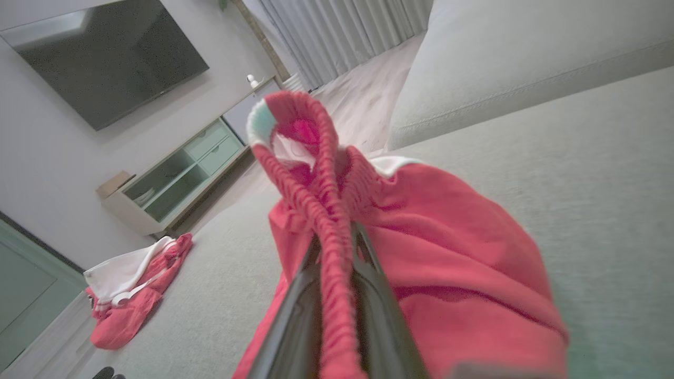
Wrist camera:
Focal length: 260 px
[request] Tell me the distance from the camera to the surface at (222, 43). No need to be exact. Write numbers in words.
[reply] One hundred six inches.
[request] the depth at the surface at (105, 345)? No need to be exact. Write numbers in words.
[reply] Thirteen inches.
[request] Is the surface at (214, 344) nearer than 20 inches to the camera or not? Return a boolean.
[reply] True
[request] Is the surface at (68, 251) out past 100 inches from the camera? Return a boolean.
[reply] False
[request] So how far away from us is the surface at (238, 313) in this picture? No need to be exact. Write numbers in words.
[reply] Ten inches.
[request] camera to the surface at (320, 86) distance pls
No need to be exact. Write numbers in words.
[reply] One hundred forty-nine inches.
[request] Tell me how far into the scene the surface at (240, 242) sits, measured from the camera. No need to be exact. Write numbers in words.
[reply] Fifteen inches.
